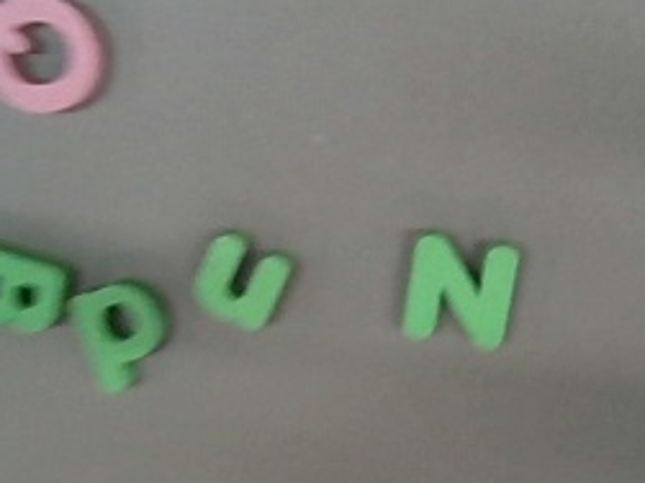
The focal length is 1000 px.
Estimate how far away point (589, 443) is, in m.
0.312
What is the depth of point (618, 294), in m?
0.298
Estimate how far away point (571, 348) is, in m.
0.304
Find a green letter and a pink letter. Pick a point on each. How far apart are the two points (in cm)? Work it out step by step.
Green letter: pixel (443, 283), depth ≈ 29.4 cm
Pink letter: pixel (3, 21), depth ≈ 27.5 cm
Gap across the image ≈ 14.2 cm
Depth gap = 29.4 - 27.5 = 1.9 cm
Distance = √(gap across the image² + depth gap²) = √(14.2² + 1.9²) = 14.3 cm
